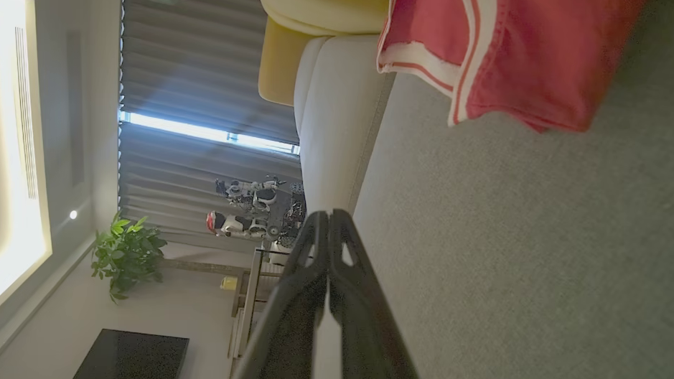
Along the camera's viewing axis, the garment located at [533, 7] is 142 mm out.
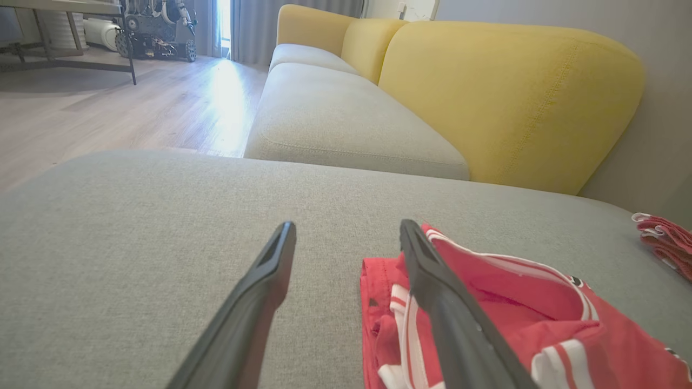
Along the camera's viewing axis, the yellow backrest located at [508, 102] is 637 mm out.
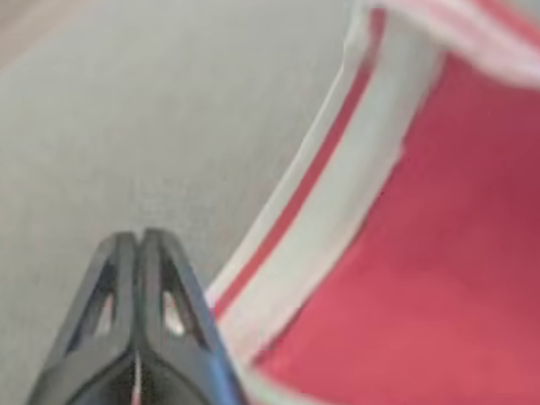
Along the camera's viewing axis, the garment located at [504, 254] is 157 mm out.
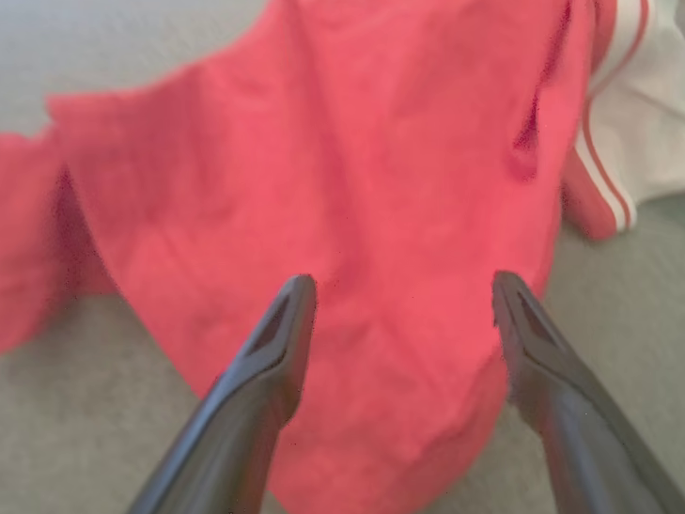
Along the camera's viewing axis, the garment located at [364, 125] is 172 mm out.
